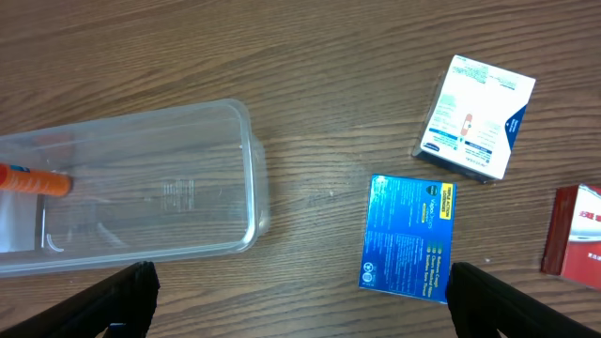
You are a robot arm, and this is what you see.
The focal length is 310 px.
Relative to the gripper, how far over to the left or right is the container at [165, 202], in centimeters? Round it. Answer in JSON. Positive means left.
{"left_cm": 16}
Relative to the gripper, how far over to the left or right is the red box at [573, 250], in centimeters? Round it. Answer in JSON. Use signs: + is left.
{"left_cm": -24}
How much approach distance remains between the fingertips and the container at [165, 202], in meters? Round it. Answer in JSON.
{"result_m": 0.24}
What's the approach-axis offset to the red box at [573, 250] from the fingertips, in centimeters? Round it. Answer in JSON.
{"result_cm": 14}
